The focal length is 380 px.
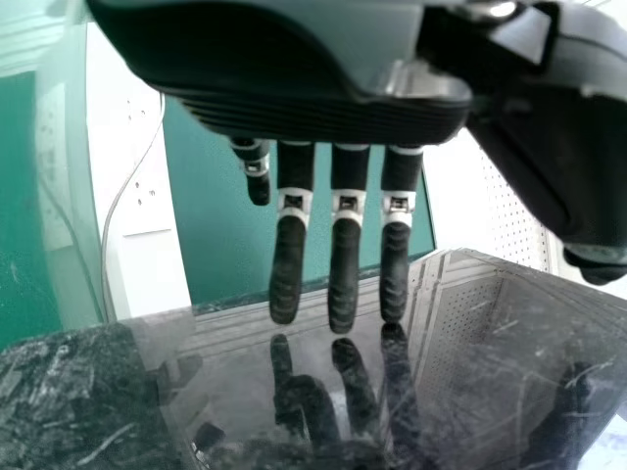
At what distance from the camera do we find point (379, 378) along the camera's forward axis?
12.7cm

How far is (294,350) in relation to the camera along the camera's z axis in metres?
0.15

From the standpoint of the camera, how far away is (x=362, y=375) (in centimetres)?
13.0

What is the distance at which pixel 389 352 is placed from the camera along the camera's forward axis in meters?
0.14

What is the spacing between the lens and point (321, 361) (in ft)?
0.47

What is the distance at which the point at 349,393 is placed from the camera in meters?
0.12

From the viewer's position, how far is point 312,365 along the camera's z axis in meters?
0.14

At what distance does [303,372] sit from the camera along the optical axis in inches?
5.36
